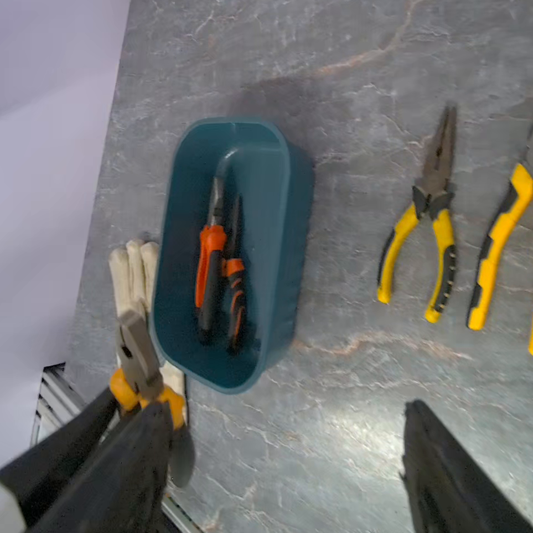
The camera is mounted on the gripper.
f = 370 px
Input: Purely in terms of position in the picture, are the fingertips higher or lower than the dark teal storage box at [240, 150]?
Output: The fingertips are lower in the picture.
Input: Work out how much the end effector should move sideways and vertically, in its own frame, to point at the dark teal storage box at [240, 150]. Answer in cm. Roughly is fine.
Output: Shift 5 cm left and 5 cm down.
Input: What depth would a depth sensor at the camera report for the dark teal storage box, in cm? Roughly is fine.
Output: Close to 44 cm.
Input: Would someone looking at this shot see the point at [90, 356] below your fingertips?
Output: No.
